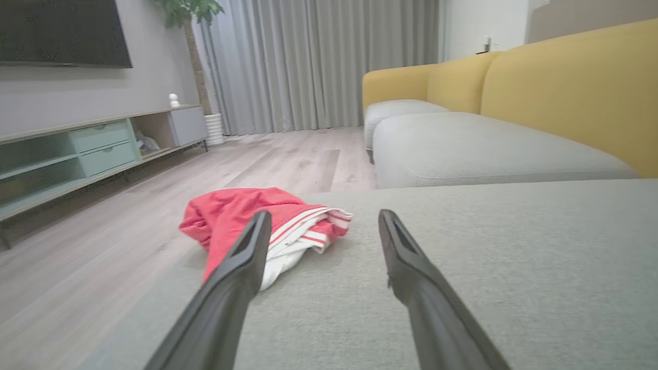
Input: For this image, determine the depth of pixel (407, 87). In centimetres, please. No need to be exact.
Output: It's about 279cm away.
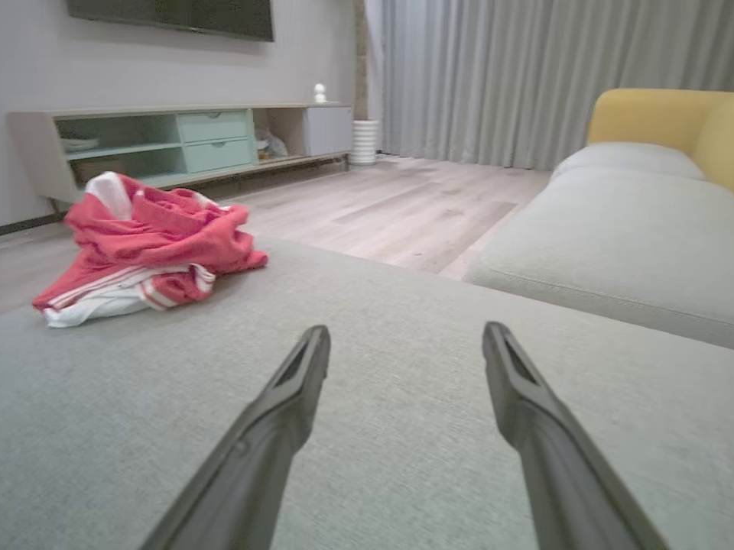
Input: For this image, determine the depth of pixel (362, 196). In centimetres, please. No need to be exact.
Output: It's about 242cm away.
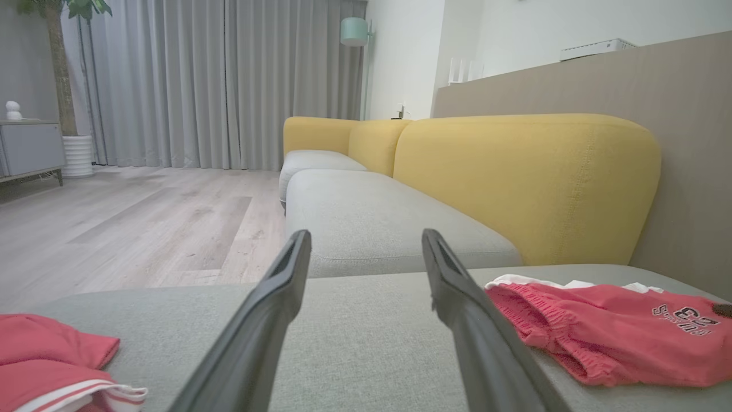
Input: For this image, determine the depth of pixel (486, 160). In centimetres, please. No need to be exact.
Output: It's about 90cm away.
